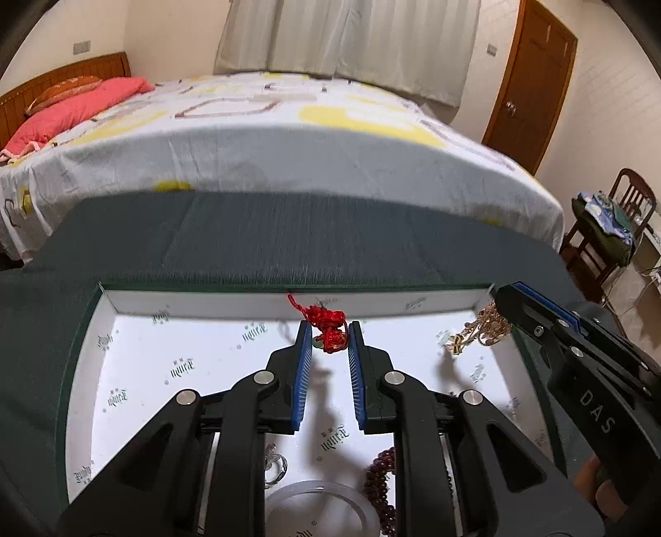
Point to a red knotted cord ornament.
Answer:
(331, 326)

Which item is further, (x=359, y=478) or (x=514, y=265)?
(x=514, y=265)

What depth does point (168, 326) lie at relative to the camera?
15.9 cm

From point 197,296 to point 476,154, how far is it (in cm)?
52.7

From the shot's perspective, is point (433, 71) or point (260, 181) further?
point (433, 71)

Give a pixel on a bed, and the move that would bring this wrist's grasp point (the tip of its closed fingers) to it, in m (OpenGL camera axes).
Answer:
[289,136], offset (-0.058, 0.221, -0.198)

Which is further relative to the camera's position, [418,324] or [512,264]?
[512,264]

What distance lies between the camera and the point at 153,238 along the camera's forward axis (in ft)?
0.813

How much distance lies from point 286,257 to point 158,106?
674 millimetres

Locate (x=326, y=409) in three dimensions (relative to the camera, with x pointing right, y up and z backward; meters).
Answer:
(-0.003, -0.089, -0.142)

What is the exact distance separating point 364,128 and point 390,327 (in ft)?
1.007

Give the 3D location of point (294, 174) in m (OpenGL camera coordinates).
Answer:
(-0.052, 0.134, -0.352)

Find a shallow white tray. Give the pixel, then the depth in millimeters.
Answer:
[136, 326], 152 millimeters

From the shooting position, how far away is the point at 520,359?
15.4 centimetres

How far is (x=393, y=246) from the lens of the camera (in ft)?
0.964

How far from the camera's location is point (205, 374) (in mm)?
143

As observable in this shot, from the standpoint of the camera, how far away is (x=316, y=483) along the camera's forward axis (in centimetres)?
10.4

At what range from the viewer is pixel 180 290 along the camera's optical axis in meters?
0.151

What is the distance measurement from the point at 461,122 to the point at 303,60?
1.244 meters

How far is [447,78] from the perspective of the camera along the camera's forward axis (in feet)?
4.119

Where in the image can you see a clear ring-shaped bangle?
(322, 508)
